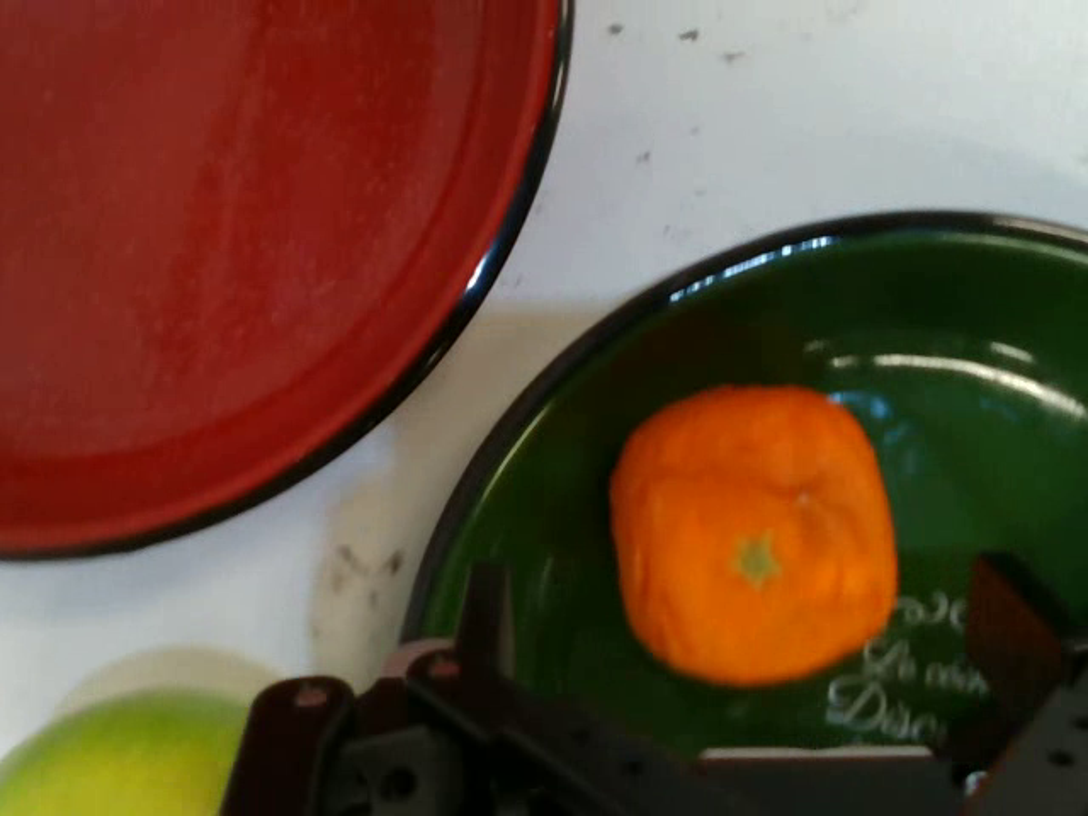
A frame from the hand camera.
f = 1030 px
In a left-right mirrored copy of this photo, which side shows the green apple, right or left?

right

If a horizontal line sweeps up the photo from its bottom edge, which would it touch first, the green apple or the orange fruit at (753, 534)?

the green apple

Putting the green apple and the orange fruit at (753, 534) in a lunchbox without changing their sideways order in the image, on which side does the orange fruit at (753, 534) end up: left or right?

right

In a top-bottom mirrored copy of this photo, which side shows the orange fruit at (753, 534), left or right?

right

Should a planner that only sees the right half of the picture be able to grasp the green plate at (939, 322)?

yes

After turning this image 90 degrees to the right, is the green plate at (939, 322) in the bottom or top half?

bottom

